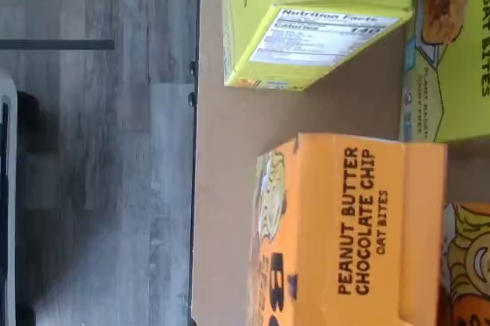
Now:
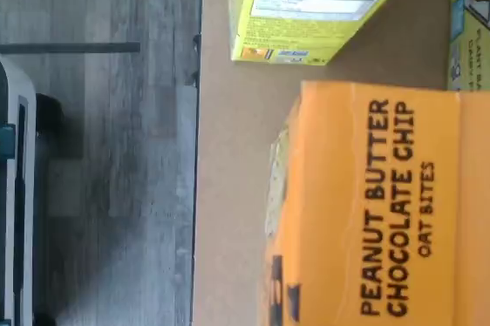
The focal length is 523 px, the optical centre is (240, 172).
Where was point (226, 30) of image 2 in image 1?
[219, 60]
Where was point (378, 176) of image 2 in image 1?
[350, 200]
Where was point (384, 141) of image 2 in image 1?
[355, 176]
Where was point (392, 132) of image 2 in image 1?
[360, 169]
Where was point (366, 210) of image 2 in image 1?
[342, 223]
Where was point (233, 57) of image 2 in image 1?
[226, 83]
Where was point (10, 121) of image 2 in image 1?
out of view
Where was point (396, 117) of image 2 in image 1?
[362, 159]
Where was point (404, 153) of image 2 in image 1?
[368, 184]
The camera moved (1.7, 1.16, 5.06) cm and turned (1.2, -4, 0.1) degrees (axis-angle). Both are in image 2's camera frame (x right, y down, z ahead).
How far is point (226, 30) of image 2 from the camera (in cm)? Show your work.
Match in image 1: (219, 60)
Lens distortion: small
With the camera's turn undone = (219, 60) rotated by (-1.2, 4, -0.1) degrees = (255, 71)
Disparity in y = 71 - 30 = 41 px
Pixels from centre = 71 - 172 = -101 px
Depth = (focal length * move down - pixels from centre * move ahead) / disparity = (523 * 1.16 - (-101) * 5.06) / 41 = (606.68 - (-511.06)) / 41 = 1117.74 / 41 = 27.3 cm
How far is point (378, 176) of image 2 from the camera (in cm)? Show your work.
Match in image 1: (350, 200)
Lens distortion: small
With the camera's turn undone = (350, 200) rotated by (-1.2, 4, -0.1) degrees = (389, 211)
Disparity in y = 211 - 176 = 35 px
Pixels from centre = 211 - 172 = 39 px
Depth = (focal length * move down - pixels from centre * move ahead) / disparity = (523 * 1.16 - 39 * 5.06) / 35 = (606.68 - 197.34) / 35 = 409.34 / 35 = 11.7 cm
